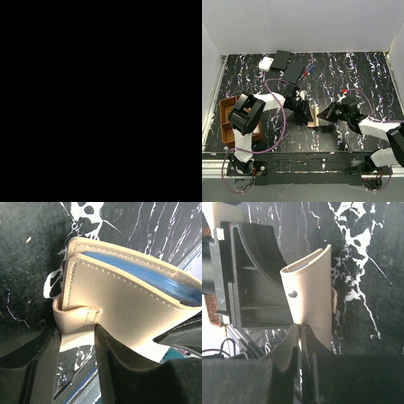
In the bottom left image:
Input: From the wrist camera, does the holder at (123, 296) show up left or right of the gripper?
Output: Right for the holder at (123, 296).
